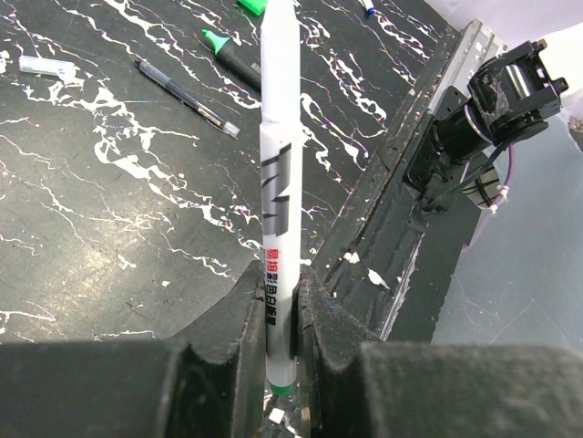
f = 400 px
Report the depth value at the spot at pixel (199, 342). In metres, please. 0.074
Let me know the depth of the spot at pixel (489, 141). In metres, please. 0.457
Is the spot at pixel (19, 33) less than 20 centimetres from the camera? no
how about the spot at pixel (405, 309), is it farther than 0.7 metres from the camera no
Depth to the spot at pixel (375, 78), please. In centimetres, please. 51.2
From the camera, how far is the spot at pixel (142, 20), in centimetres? 39.3
